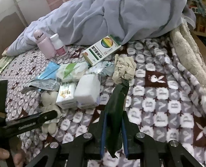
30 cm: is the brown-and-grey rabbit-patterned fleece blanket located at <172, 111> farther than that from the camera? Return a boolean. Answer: false
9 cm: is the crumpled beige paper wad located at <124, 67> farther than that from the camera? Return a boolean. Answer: true
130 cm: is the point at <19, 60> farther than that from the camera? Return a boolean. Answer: false
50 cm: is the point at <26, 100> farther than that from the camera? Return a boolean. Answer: false
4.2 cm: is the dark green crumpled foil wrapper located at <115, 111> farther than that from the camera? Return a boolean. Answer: true
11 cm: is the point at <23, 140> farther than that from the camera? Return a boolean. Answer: true
